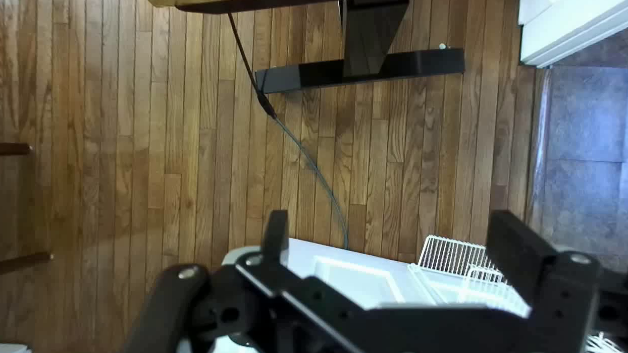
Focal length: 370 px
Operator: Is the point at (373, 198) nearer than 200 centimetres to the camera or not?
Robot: yes
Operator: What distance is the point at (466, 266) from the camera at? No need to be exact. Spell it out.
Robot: one hundred eighteen centimetres
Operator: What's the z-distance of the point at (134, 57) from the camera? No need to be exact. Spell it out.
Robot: one hundred thirty-one centimetres
